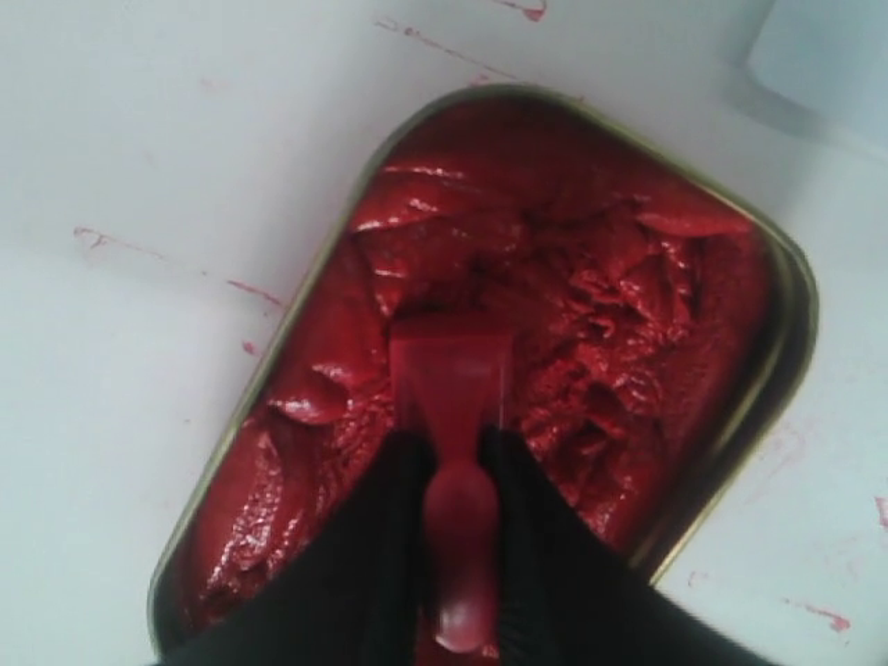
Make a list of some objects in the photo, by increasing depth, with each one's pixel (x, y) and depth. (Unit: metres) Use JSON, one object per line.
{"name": "red paste", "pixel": [636, 300], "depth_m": 0.121}
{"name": "metal tray", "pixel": [783, 350], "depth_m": 0.127}

